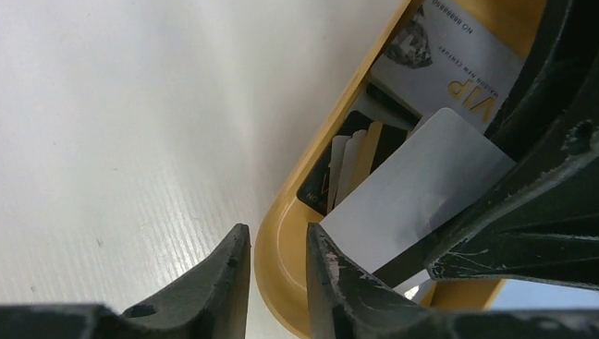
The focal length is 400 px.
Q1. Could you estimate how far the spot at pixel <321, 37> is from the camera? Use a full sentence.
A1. Measured from the camera, the spot at pixel <321, 37> is 21 centimetres away.

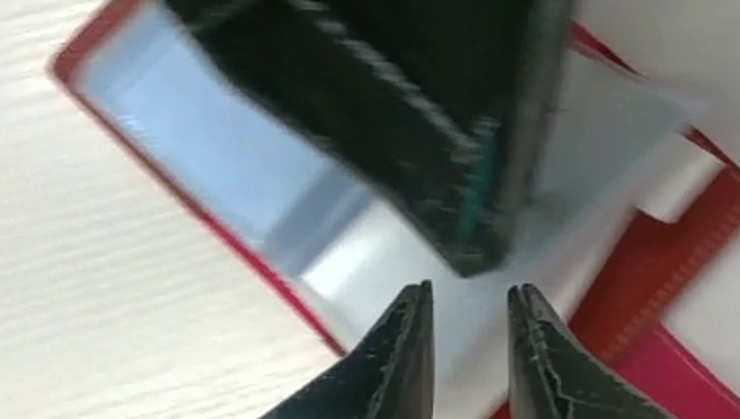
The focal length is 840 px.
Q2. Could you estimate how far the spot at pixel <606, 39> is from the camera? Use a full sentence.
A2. Measured from the camera, the spot at pixel <606, 39> is 22 centimetres away.

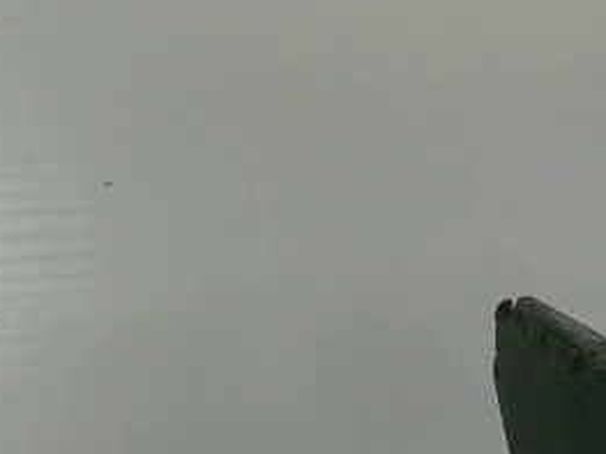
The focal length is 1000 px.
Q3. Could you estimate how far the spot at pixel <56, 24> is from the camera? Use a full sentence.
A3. Measured from the camera, the spot at pixel <56, 24> is 29 centimetres away.

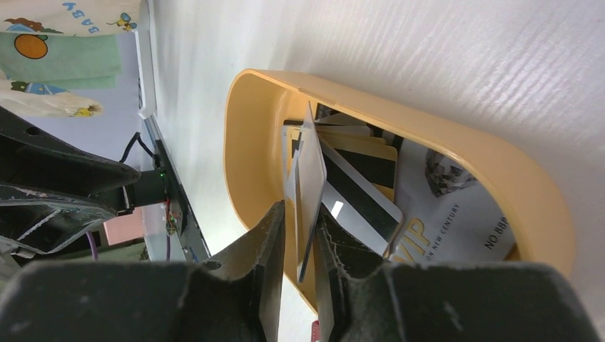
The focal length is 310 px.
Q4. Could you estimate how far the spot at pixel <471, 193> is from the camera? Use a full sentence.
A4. Measured from the camera, the spot at pixel <471, 193> is 11 centimetres away.

